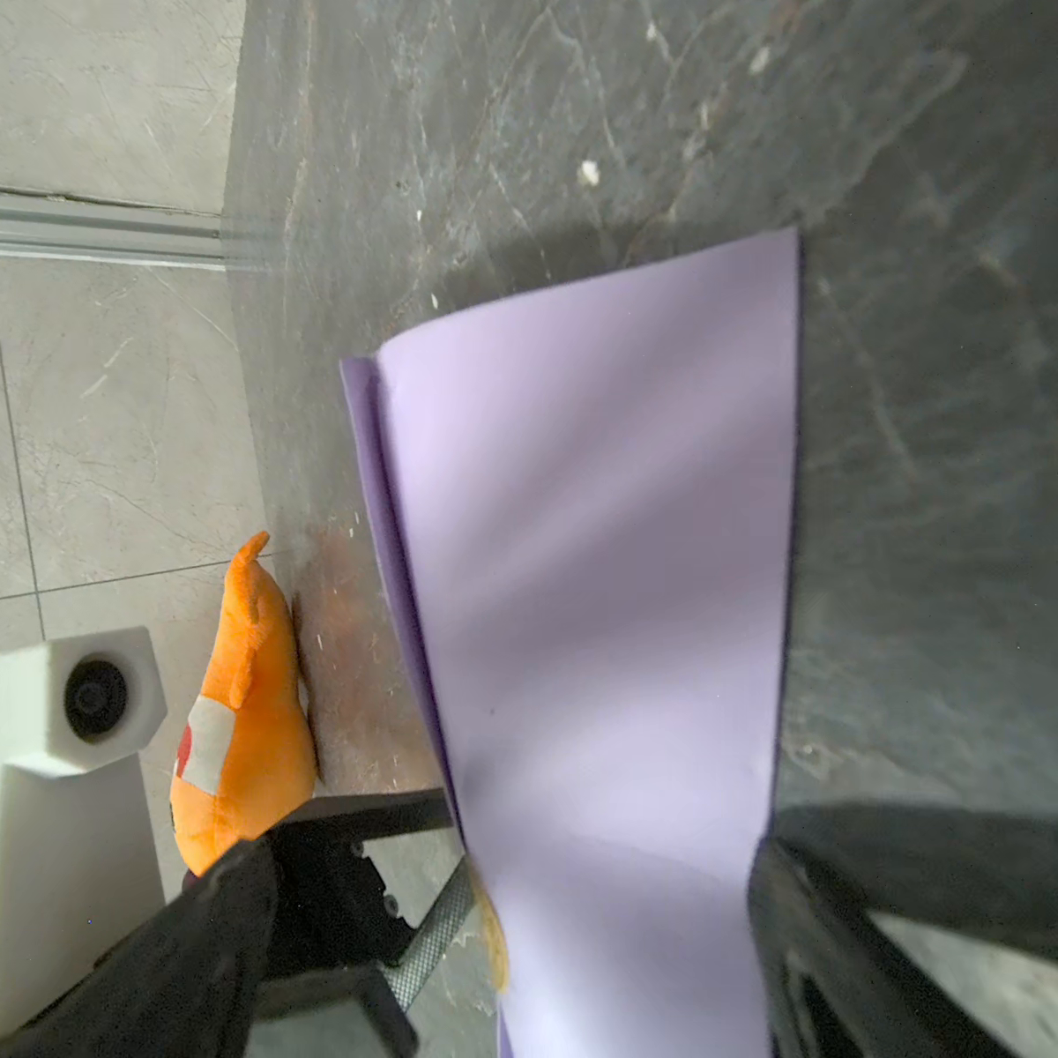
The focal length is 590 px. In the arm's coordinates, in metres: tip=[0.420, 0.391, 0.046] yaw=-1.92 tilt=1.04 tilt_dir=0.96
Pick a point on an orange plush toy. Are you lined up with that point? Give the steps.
Orange plush toy: pixel (243, 780)
Going straight down, the gripper lands at: (674, 796)
Gap right in the image ≈ -0.318 m
Gap up in the image ≈ -0.170 m (as if seen from straight overhead; perspective puts the point's pixel above the landing spot)
Image right, in the arm's axes = (cos(yaw), sin(yaw)) = (cos(-1.92), sin(-1.92)) = (-0.342, -0.940)
Image up, in the arm's axes = (-sin(yaw), cos(yaw)) = (0.940, -0.342)
Move = gap right × image right + gap up × image up = -0.318 × (-0.342, -0.940) + (-0.170) × (0.940, -0.342) = (-0.051, 0.357) m
New position = tip + move = (0.420, 0.391) + (-0.051, 0.357) = (0.369, 0.748) m
Length of the move = √((-0.051)² + 0.357²) = 0.361 m
Lined up (within 0.02 m)? 0.361 ≥ 0.02, so no
